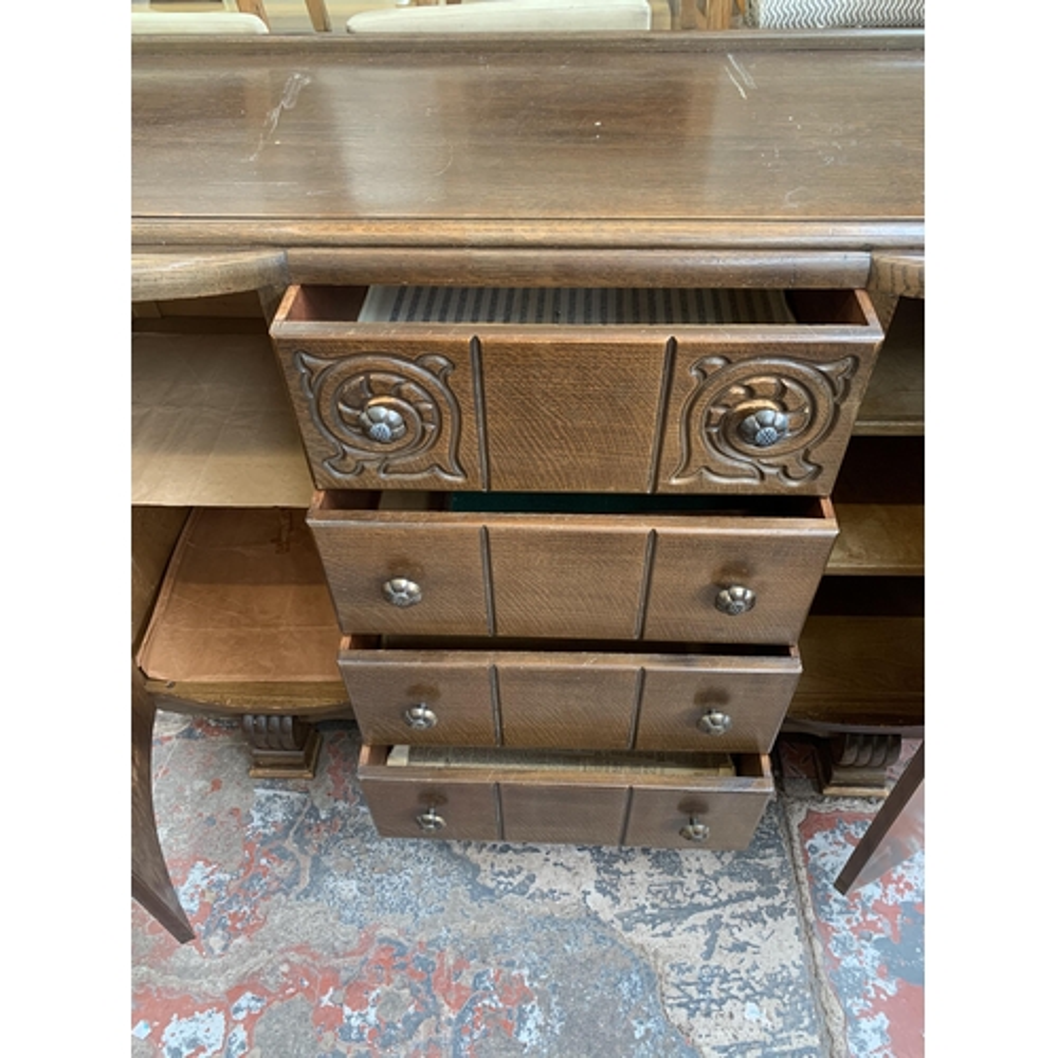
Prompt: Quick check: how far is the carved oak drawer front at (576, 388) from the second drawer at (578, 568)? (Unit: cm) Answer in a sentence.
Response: The straight-line distance between the carved oak drawer front at (576, 388) and the second drawer at (578, 568) is 19.8 centimeters.

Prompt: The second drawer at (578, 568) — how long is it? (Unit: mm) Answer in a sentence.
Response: The estimated length of the second drawer at (578, 568) is 454 millimeters.

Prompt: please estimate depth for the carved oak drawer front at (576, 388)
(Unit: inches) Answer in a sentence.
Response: Looking through the camera, the carved oak drawer front at (576, 388) is about 36.7 inches away.

